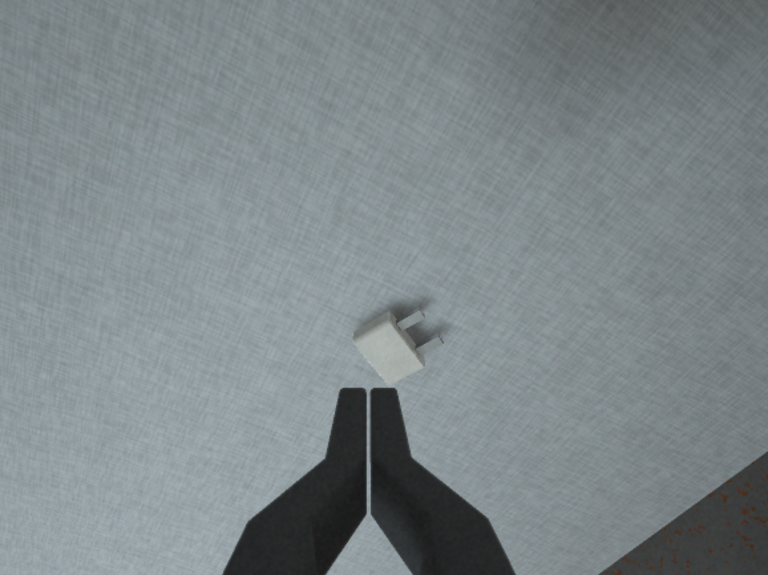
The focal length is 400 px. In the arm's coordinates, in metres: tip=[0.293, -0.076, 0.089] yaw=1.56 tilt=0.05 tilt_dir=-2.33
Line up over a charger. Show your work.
Charger: pixel (393, 345)
Where the gripper would land: (375, 259)
Offset right in the picture ≈ 0.012 m
Offset up in the picture ≈ -0.051 m
Picture right, in the arm's axes = (cos(yaw), sin(yaw)) = (cos(1.56), sin(1.56)) = (0.011, 1.000)
Picture up, in the arm's axes = (-sin(yaw), cos(yaw)) = (-1.000, 0.011)
Move = offset right × picture right + offset up × picture up = 0.012 × (0.011, 1.000) + (-0.051) × (-1.000, 0.011) = (0.051, 0.011) m
New position = tip + move = (0.293, -0.076) + (0.051, 0.011) = (0.344, -0.065) m
Distance to move = √(0.051² + 0.011²) = 0.052 m
Lined up before the move (within 0.02 m)? 0.052 ≥ 0.02, so no
